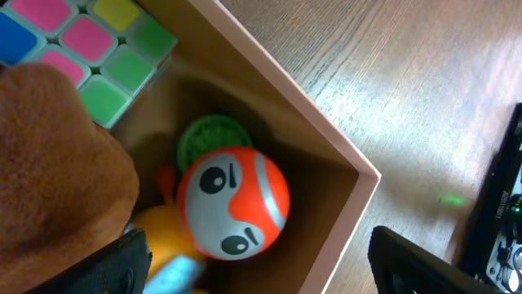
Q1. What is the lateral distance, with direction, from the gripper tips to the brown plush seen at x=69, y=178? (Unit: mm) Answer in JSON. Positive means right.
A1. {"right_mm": -72}

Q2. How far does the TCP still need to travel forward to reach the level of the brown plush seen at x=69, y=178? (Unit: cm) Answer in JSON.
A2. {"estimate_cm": 1.3}

